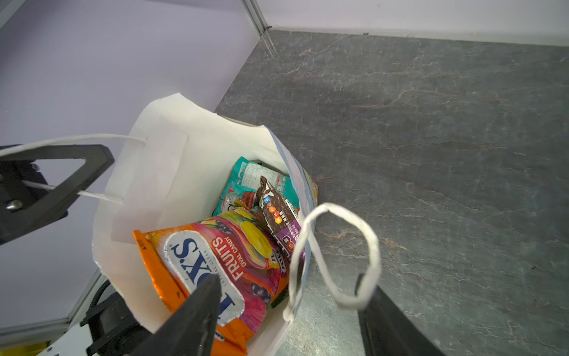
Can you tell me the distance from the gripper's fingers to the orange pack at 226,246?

roughly 0.126 meters

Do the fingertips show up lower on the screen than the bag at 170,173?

yes

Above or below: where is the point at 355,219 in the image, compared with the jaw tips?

above

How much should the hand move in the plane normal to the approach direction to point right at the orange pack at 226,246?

0.062 meters to the left and 0.065 meters down

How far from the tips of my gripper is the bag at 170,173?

roughly 0.202 meters

